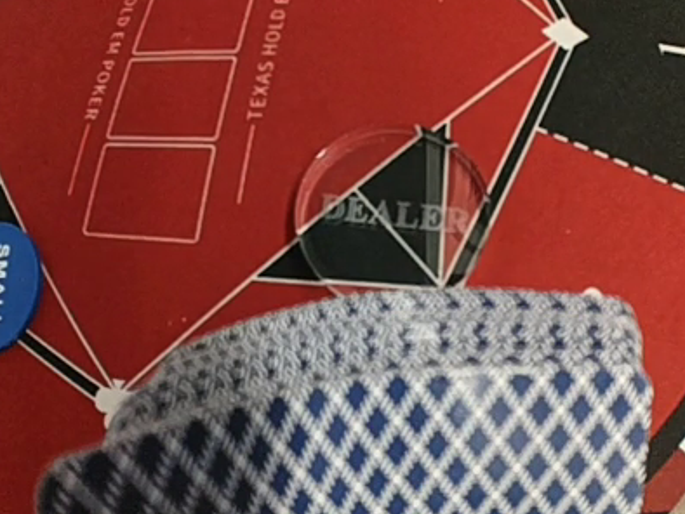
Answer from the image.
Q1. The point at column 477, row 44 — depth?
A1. 0.200 m

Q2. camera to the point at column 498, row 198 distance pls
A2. 0.183 m

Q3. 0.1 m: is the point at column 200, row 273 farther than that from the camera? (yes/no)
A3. yes

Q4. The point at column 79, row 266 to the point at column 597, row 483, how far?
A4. 0.185 m

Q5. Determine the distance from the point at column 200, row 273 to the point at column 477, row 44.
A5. 0.126 m

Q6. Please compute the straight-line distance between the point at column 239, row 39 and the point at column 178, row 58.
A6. 0.025 m

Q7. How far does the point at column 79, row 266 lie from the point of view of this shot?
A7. 0.194 m

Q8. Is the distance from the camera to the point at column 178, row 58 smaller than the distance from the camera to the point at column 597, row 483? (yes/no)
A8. no

